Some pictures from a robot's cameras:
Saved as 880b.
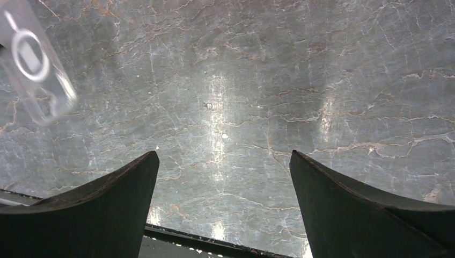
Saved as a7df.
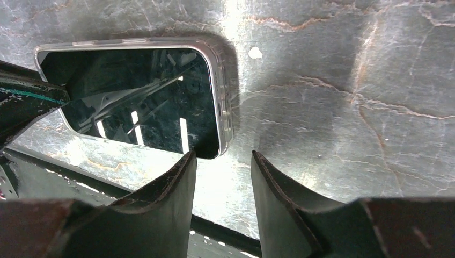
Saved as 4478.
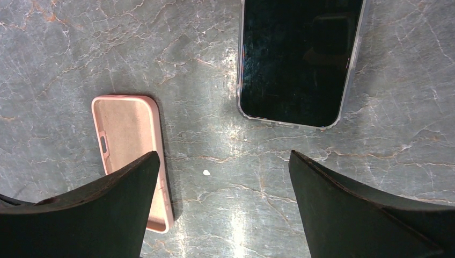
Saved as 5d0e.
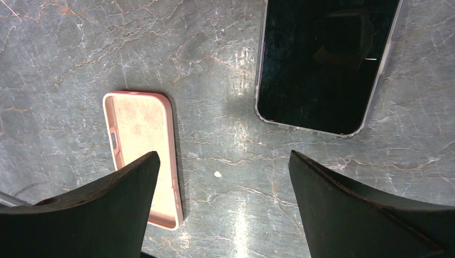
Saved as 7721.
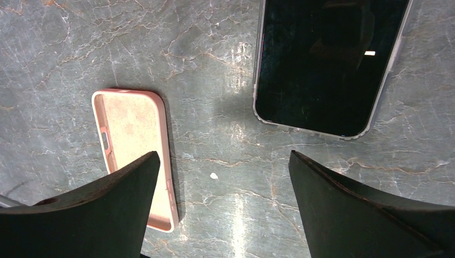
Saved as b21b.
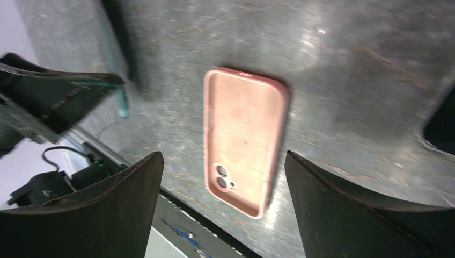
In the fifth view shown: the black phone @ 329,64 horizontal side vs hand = right
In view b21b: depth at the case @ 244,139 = 223 millimeters
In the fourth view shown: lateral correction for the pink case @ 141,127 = left 83 millimeters
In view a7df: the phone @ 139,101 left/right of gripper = left
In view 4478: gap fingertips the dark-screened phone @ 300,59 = 81 millimeters
